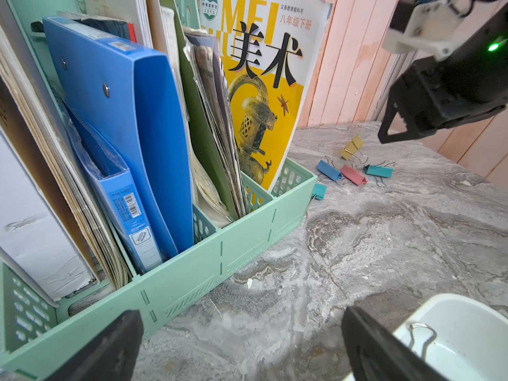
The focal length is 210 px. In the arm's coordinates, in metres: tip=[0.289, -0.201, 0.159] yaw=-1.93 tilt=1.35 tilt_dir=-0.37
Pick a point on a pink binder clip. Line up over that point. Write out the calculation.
Pink binder clip: pixel (347, 171)
Where the gripper would land: below the picture
Error right in the picture ≈ 0.231 m
Error up in the picture ≈ 0.332 m
Picture right, in the arm's axes = (cos(yaw), sin(yaw)) = (cos(-1.93), sin(-1.93)) = (-0.352, -0.936)
Picture up, in the arm's axes = (-sin(yaw), cos(yaw)) = (0.936, -0.352)
Move = error right * picture right + error up * picture up = 0.231 * (-0.352, -0.936) + 0.332 * (0.936, -0.352) = (0.229, -0.333) m
Goal = tip + move = (0.289, -0.201) + (0.229, -0.333) = (0.518, -0.534) m
Length of the move = sqrt(0.229^2 + (-0.333)^2) = 0.404 m
Lined up before moving (within 0.02 m)? 0.404 >= 0.02, so no
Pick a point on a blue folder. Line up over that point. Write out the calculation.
Blue folder: pixel (115, 76)
Where the gripper would land: below the picture
Error right in the picture ≈ -0.076 m
Error up in the picture ≈ 0.090 m
Picture right, in the arm's axes = (cos(yaw), sin(yaw)) = (cos(-1.93), sin(-1.93)) = (-0.352, -0.936)
Picture up, in the arm's axes = (-sin(yaw), cos(yaw)) = (0.936, -0.352)
Move = error right * picture right + error up * picture up = -0.076 * (-0.352, -0.936) + 0.090 * (0.936, -0.352) = (0.111, 0.039) m
Goal = tip + move = (0.289, -0.201) + (0.111, 0.039) = (0.400, -0.162) m
Length of the move = sqrt(0.111^2 + 0.039^2) = 0.118 m
Lined up before moving (within 0.02 m)? 0.118 >= 0.02, so no
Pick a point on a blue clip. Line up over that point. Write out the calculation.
Blue clip: pixel (324, 167)
Where the gripper would land: below the picture
Error right in the picture ≈ 0.184 m
Error up in the picture ≈ 0.341 m
Picture right, in the arm's axes = (cos(yaw), sin(yaw)) = (cos(-1.93), sin(-1.93)) = (-0.352, -0.936)
Picture up, in the arm's axes = (-sin(yaw), cos(yaw)) = (0.936, -0.352)
Move = error right * picture right + error up * picture up = 0.184 * (-0.352, -0.936) + 0.341 * (0.936, -0.352) = (0.254, -0.292) m
Goal = tip + move = (0.289, -0.201) + (0.254, -0.292) = (0.543, -0.493) m
Length of the move = sqrt(0.254^2 + (-0.292)^2) = 0.387 m
Lined up before moving (within 0.02 m)? 0.387 >= 0.02, so no
